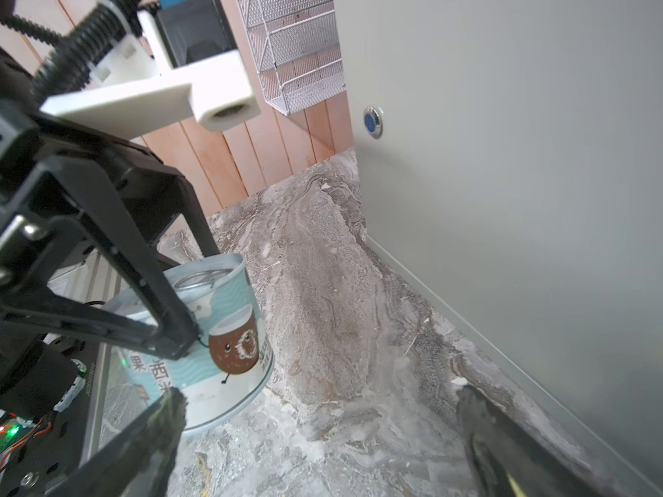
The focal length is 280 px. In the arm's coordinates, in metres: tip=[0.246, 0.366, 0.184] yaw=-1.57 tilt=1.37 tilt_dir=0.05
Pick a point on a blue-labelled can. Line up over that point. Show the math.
Blue-labelled can: pixel (223, 373)
Where the gripper would land: below the picture
Gap right in the picture ~ -0.051 m
Gap up in the picture ~ 0.027 m
Picture right, in the arm's axes = (cos(yaw), sin(yaw)) = (cos(-1.57), sin(-1.57)) = (0.001, -1.000)
Picture up, in the arm's axes = (-sin(yaw), cos(yaw)) = (1.000, 0.001)
Move = gap right * picture right + gap up * picture up = -0.051 * (0.001, -1.000) + 0.027 * (1.000, 0.001) = (0.027, 0.051) m
Goal = tip + move = (0.246, 0.366) + (0.027, 0.051) = (0.273, 0.417) m
Length of the move = sqrt(0.027**2 + 0.051**2) = 0.058 m
Already lined up (within 0.02 m)? 0.058 >= 0.02, so no
